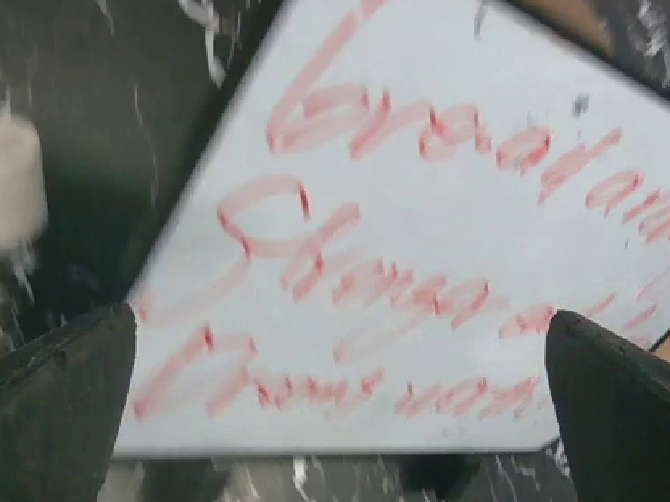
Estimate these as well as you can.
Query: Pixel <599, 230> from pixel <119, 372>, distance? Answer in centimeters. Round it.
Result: 21 centimeters.
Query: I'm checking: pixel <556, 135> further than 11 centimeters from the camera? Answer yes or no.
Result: Yes.
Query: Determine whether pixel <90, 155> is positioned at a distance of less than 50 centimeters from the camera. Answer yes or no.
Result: Yes.
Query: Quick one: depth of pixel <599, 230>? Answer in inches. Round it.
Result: 11 inches.
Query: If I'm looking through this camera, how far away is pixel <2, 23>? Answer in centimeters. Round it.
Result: 28 centimeters.
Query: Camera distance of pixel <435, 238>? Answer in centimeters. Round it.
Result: 25 centimeters.
